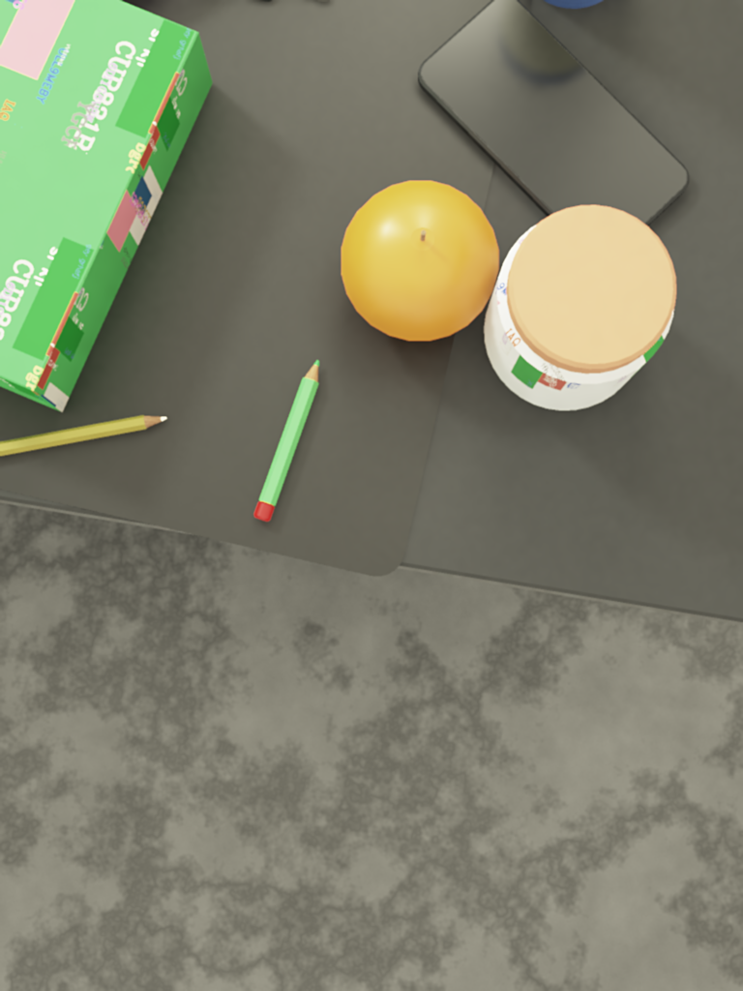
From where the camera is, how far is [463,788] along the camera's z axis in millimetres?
1308

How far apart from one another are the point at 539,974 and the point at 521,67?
0.93 meters

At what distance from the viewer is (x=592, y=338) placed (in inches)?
23.49

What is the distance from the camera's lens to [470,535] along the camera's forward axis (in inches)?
26.90

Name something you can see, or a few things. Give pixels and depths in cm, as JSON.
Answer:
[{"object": "jar", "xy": [579, 307], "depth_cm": 59.8}]

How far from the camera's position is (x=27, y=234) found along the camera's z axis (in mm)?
638

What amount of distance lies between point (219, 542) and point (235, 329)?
662mm

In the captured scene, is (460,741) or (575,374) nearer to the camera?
(575,374)

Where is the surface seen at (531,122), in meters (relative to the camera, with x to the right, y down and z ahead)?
(0.088, -0.205, 0.700)

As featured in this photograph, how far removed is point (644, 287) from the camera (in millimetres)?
599

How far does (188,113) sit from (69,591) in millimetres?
742

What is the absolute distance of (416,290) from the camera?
627 mm

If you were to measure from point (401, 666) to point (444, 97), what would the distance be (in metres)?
0.74

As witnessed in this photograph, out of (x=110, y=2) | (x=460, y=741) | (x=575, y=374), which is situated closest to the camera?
(x=575, y=374)

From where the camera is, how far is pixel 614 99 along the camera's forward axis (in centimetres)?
70.2

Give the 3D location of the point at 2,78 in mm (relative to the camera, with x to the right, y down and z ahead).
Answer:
(-187, -211, 648)

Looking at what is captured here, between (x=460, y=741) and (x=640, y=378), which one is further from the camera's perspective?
(x=460, y=741)

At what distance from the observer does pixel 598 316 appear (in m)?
0.60
